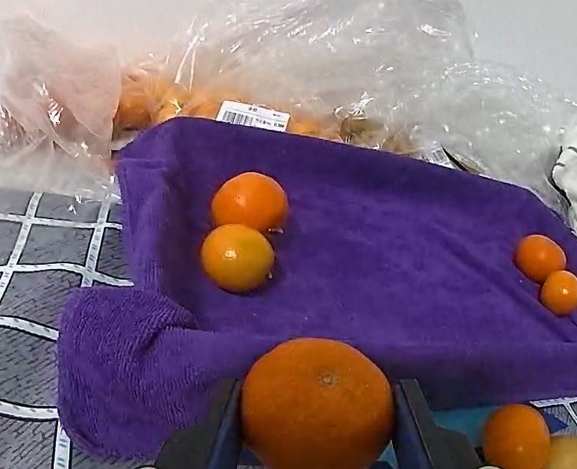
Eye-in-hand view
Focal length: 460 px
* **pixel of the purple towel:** column 385, row 248
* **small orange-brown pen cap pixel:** No small orange-brown pen cap in this image.
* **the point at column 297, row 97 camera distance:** 409 mm.
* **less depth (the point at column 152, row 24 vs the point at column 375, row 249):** The point at column 375, row 249.
